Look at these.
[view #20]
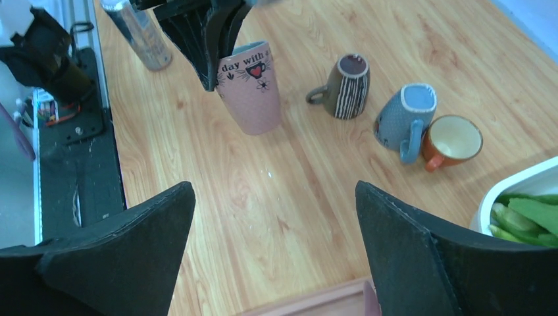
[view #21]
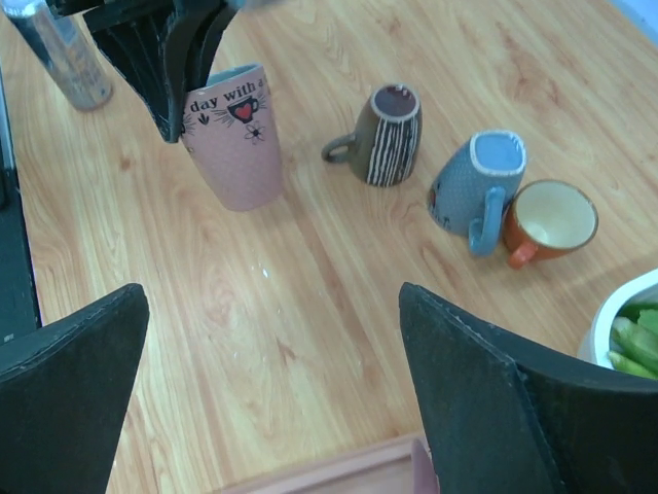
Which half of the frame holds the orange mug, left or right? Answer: right
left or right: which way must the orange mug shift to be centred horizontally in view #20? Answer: left
